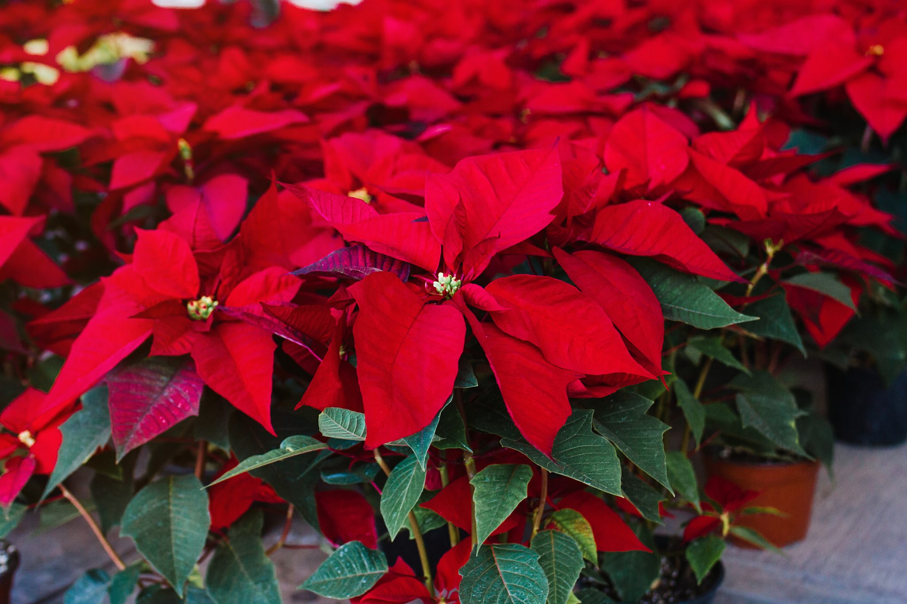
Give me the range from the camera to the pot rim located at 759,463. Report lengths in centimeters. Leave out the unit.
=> 123.0
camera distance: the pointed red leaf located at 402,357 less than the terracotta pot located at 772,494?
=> yes
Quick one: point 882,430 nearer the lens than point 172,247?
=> no
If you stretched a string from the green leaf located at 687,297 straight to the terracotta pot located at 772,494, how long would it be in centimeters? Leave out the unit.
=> 55.2
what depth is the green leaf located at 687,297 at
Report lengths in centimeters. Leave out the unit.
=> 77.8
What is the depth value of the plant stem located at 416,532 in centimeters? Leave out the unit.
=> 81.2
